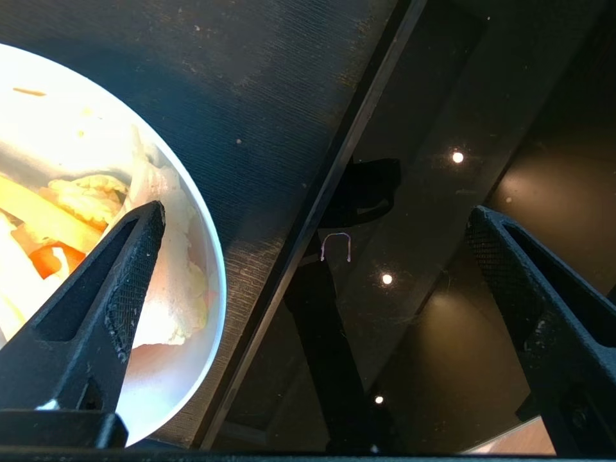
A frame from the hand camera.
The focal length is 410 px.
Measured in 3D, the distance from the spot at column 328, row 62 to the spot at column 412, row 255 is 8.5 centimetres.
From where the picture was taken, the spot at column 459, row 178 is about 16.9 centimetres away.
For the spot at column 316, row 226 versus the spot at column 358, row 26, the deeper object is the spot at column 316, row 226.
The estimated depth of the spot at column 407, row 409 from the camera is 20.1 centimetres.
Measured from the camera, the spot at column 412, row 255 sits behind the spot at column 328, row 62 by 3.7 centimetres.
Straight-line distance, the spot at column 459, row 178 to the spot at column 407, row 409: 11.2 centimetres.
Judging by eye, the spot at column 326, row 426 is 19.6 centimetres from the camera.
